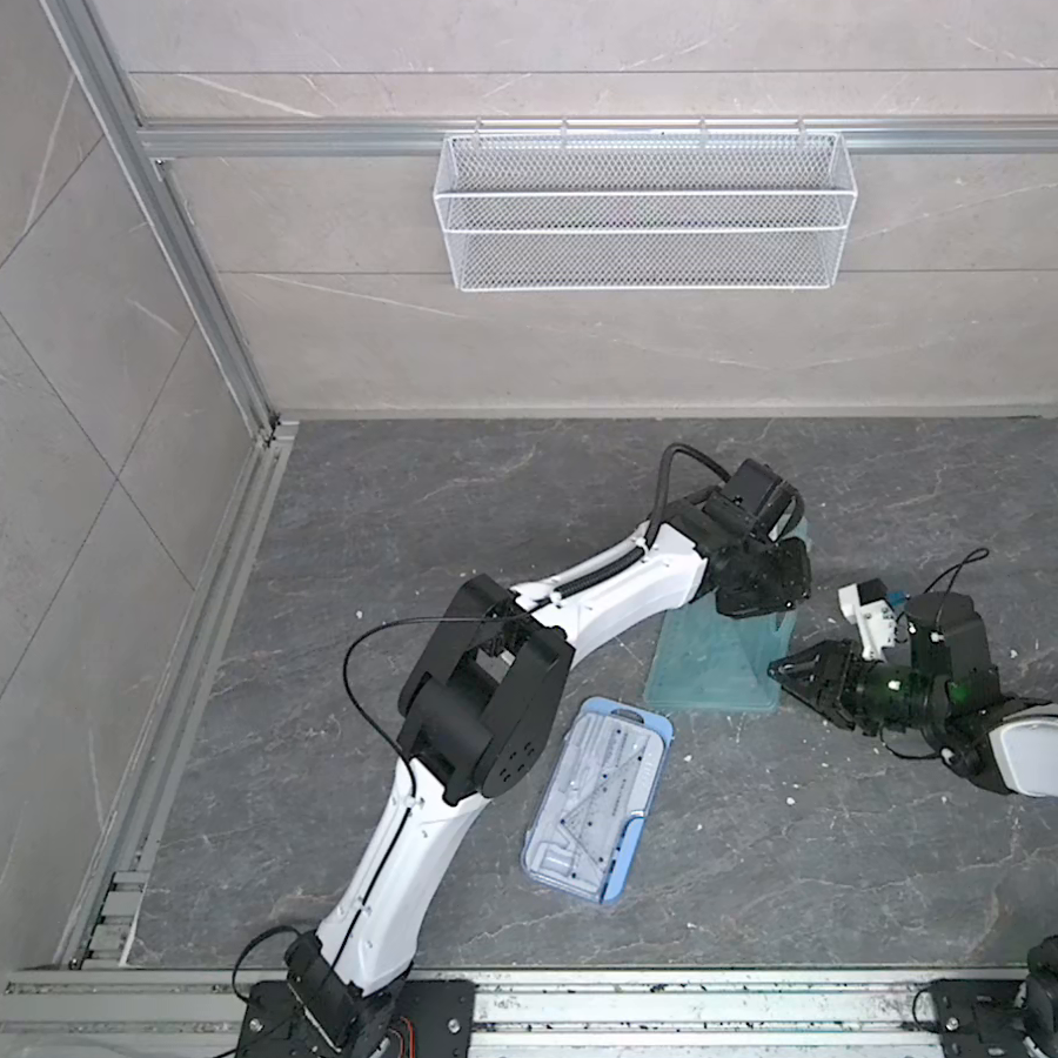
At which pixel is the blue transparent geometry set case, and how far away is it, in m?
(583, 834), 0.843 m
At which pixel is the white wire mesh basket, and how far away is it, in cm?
(765, 223), 90.1 cm
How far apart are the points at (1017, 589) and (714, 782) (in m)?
0.46
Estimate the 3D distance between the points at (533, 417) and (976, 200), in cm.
64.3
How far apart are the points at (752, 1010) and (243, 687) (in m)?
0.63
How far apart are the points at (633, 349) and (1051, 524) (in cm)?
59.9
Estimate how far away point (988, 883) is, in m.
0.83
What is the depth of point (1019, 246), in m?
1.06
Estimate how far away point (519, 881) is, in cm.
83.1
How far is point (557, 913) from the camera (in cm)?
81.5
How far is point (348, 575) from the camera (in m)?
1.06
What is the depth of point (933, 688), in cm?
74.0
